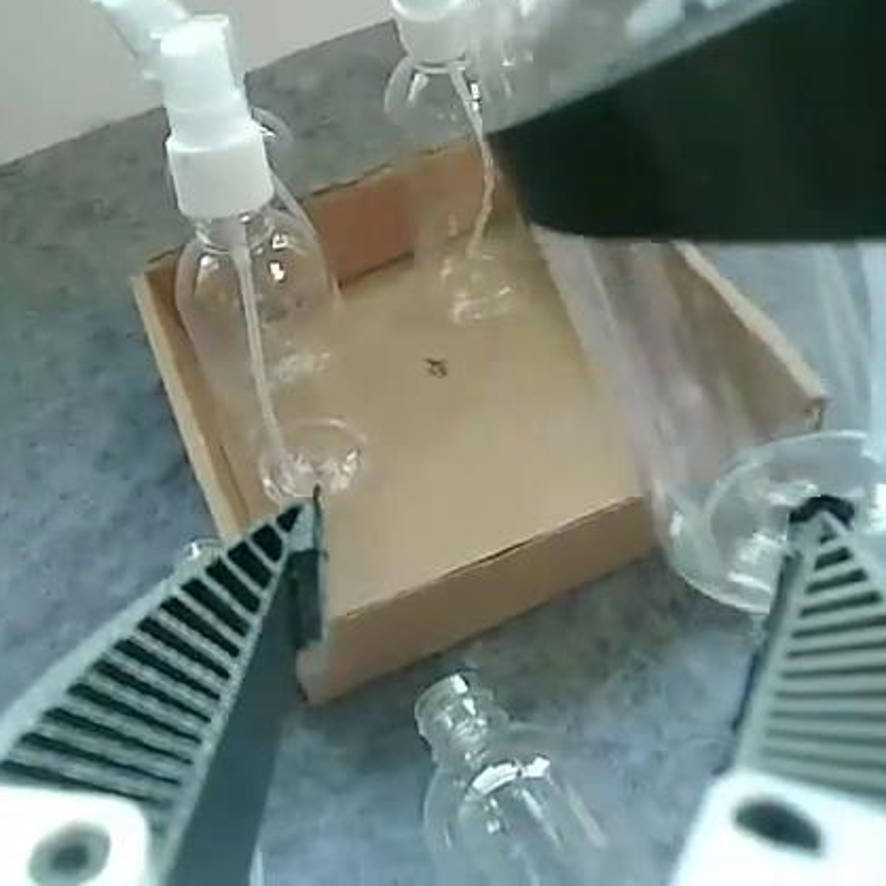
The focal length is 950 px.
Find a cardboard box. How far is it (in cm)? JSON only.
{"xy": [500, 500], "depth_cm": 28.2}
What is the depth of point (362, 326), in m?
0.340
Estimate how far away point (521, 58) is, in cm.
10.3
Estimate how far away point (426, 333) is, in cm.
33.3
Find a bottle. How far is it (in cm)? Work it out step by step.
Location: (254, 292)
Edges: (176, 290), (316, 234)
Size in pixels = sqrt((316 - 176)^2 + (290 - 234)^2) = 151 px
Real size ≈ 3.8 cm
Depth = focal length * real size / size in pixels = 950 * 3.8 / 151 = 23.9 cm
